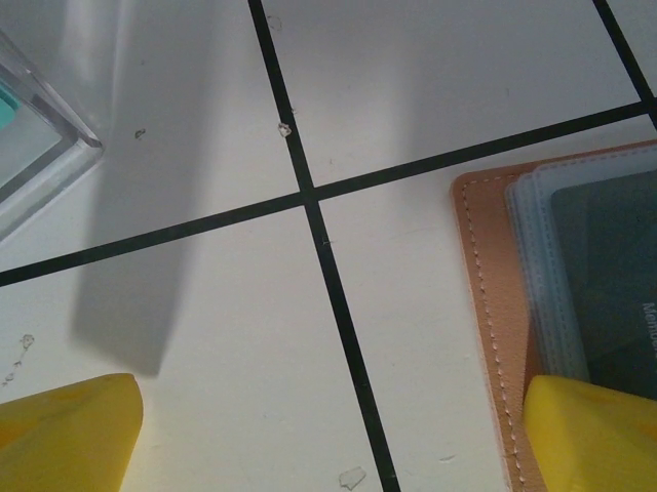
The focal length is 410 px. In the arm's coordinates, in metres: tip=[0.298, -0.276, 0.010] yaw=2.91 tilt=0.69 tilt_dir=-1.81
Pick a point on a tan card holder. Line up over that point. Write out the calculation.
Tan card holder: pixel (509, 353)
Spot straight below the gripper: (332, 393)
Offset right in the image ≈ 0.043 m
Offset up in the image ≈ 0.009 m
Image right, in the arm's axes = (cos(yaw), sin(yaw)) = (cos(2.91), sin(2.91)) = (-0.973, 0.230)
Image up, in the arm's axes = (-sin(yaw), cos(yaw)) = (-0.230, -0.973)
Move = offset right × image right + offset up × image up = 0.043 × (-0.973, 0.230) + 0.009 × (-0.230, -0.973) = (-0.044, 0.001) m
Target = tip + move = (0.298, -0.276) + (-0.044, 0.001) = (0.254, -0.275) m
Length of the move = √((-0.044)² + 0.001²) = 0.044 m
Lined up to begin with (within 0.02 m)? 0.044 ≥ 0.02, so no
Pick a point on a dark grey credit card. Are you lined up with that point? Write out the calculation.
Dark grey credit card: pixel (606, 219)
Spot straight below the gripper: (332, 393)
Offset right in the image ≈ 0.065 m
Offset up in the image ≈ 0.040 m
Image right, in the arm's axes = (cos(yaw), sin(yaw)) = (cos(2.91), sin(2.91)) = (-0.973, 0.230)
Image up, in the arm's axes = (-sin(yaw), cos(yaw)) = (-0.230, -0.973)
Move = offset right × image right + offset up × image up = 0.065 × (-0.973, 0.230) + 0.040 × (-0.230, -0.973) = (-0.072, -0.024) m
Target = tip + move = (0.298, -0.276) + (-0.072, -0.024) = (0.226, -0.300) m
Length of the move = √((-0.072)² + (-0.024)²) = 0.076 m
Lined up (within 0.02 m)? 0.076 ≥ 0.02, so no
